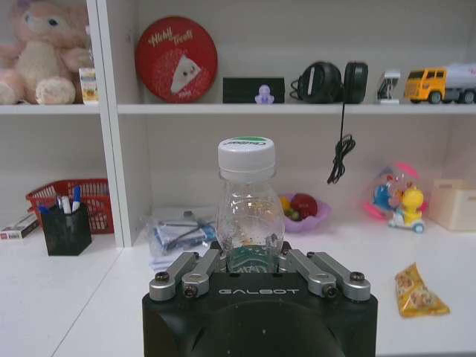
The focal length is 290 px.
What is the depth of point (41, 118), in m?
0.851
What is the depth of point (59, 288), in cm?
56.5
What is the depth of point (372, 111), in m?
0.661
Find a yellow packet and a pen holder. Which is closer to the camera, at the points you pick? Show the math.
Yellow packet: pixel (418, 292), depth ≈ 49.6 cm
Pen holder: pixel (65, 225), depth ≈ 66.0 cm
Depths: 49.6 < 66.0
Closer: yellow packet
